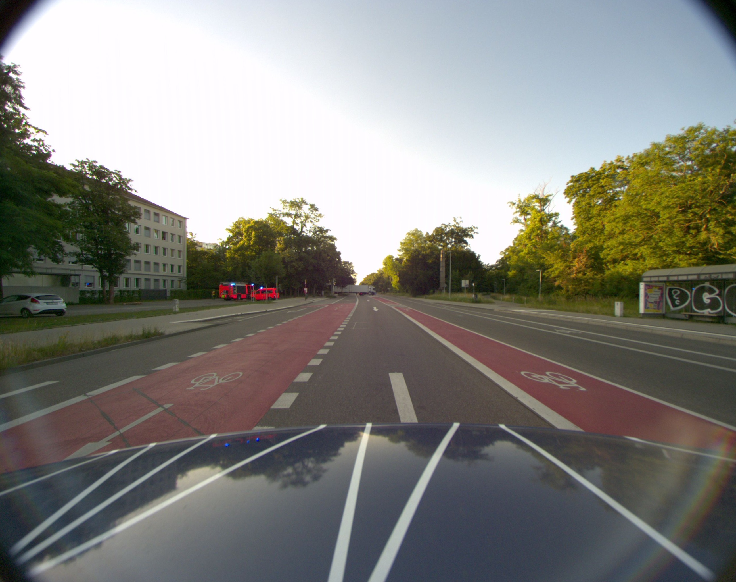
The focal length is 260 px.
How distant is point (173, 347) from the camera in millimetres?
8357

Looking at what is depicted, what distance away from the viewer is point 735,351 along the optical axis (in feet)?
25.8

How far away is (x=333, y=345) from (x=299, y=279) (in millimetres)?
48360

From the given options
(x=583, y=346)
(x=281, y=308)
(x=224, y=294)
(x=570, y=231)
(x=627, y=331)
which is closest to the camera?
(x=583, y=346)

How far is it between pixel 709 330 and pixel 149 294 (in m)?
55.8

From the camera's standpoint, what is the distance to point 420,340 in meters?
8.51

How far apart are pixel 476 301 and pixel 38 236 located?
133 ft

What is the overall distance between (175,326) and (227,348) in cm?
649

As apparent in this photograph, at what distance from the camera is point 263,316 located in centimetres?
1850

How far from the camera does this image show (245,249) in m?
57.1

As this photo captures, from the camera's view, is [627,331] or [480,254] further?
[480,254]

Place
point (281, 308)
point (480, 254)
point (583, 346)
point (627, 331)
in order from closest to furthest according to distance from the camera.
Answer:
point (583, 346) → point (627, 331) → point (281, 308) → point (480, 254)

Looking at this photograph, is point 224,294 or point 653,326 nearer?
point 653,326

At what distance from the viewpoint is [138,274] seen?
4662 cm

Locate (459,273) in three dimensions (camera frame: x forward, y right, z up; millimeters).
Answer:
(59610, 20623, 4680)

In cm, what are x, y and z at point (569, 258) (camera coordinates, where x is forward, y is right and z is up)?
(3140, 2429, 425)

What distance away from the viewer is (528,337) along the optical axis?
31.5 ft

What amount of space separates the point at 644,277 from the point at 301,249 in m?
48.5

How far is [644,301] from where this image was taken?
51.5 feet

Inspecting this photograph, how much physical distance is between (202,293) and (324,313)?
41.8 meters

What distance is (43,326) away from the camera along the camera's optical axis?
12230mm

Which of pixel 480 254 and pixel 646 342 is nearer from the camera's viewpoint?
pixel 646 342

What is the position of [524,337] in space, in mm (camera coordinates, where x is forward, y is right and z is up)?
(9681, 5794, -1614)
